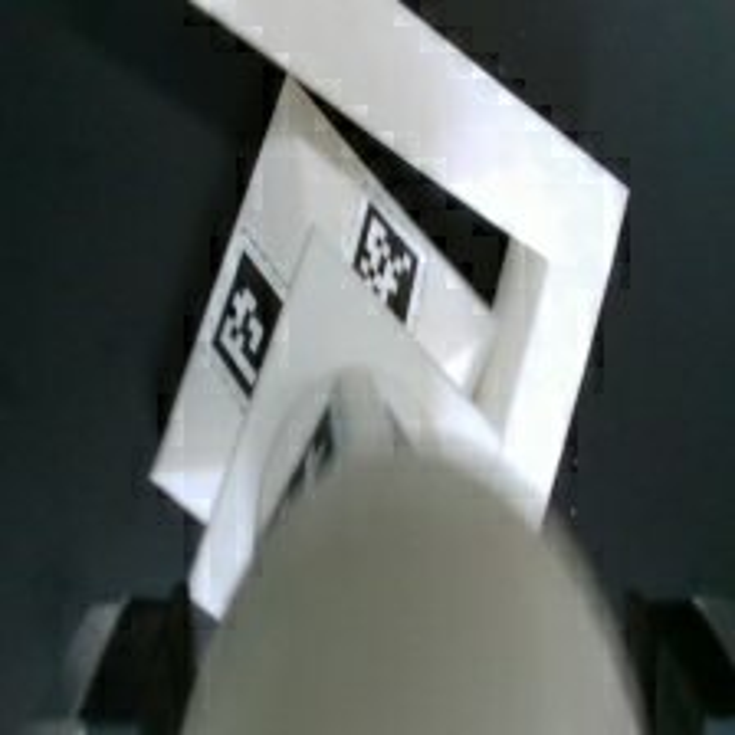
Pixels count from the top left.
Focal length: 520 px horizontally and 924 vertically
<question>Compared with pixel (83, 63), is pixel (608, 418) farther from the camera?</question>
<answer>Yep</answer>
<question>Report the depth value at pixel (562, 67). A rough figure will do.</question>
<answer>18 cm</answer>
<question>How far away from the viewer does pixel (228, 155) sit? A rough figure will do.</question>
<answer>17 cm</answer>
<question>How far away does pixel (214, 605) sit from the point where this was shot? A rough figure will do.</question>
<answer>12 cm</answer>
<question>What is the distance between the camera and pixel (346, 41)? A rough figure will do.</question>
<answer>14 cm</answer>
<question>Estimate the distance from the camera to pixel (444, 146). A rough figure will do.</question>
<answer>15 cm</answer>
